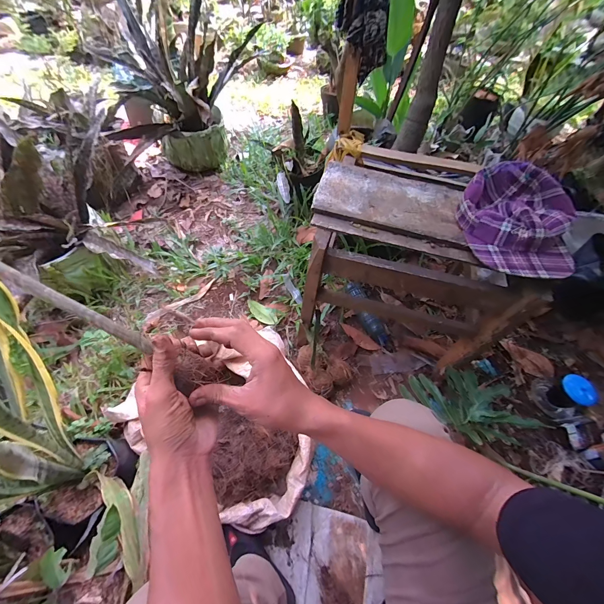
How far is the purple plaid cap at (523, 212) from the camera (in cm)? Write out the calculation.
Endpoints: (456, 216), (575, 216)
True span ≈ 22.3 cm
Span in pixels = 575 − 456 = 119 px
Focal length ≈ 290 px
Distance = focal length × true span ÷ span in pixels = 290 × 22.3 ÷ 119 = 54.3 cm
